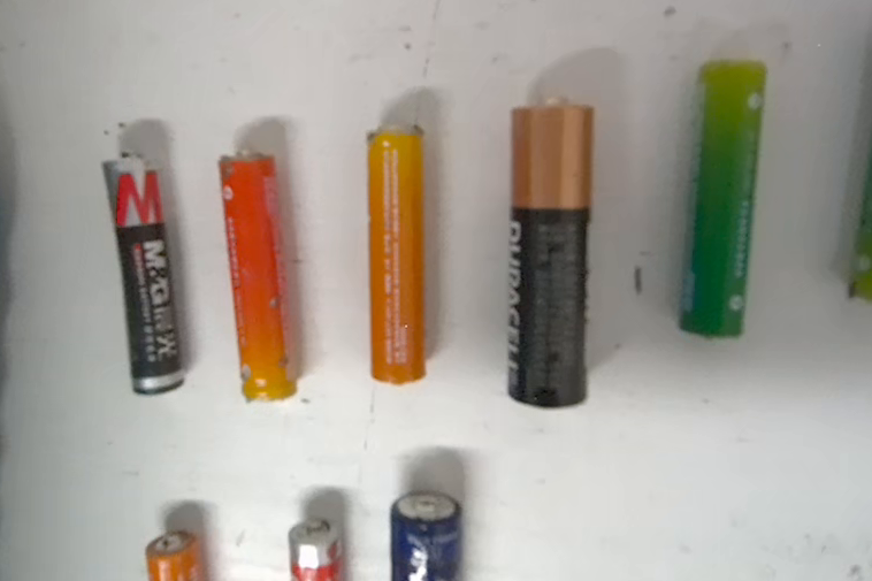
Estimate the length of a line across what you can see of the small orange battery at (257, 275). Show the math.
Real size: about 4.2 cm
Opposite edges: (246, 153), (269, 399)
Size in the image = sqrt((269 - 246)^2 + (399 - 153)^2) = 247 px
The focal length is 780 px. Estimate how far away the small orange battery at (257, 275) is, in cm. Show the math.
Depth = focal length * real size / size in the image = 780 * 4.2 / 247 = 13.3 cm
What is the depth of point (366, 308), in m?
0.147
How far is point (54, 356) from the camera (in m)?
0.158
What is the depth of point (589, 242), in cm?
14.0
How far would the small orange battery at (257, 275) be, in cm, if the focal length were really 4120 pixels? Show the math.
Depth = focal length * real size / size in the image = 4120 * 4.2 / 247 = 70.1 cm
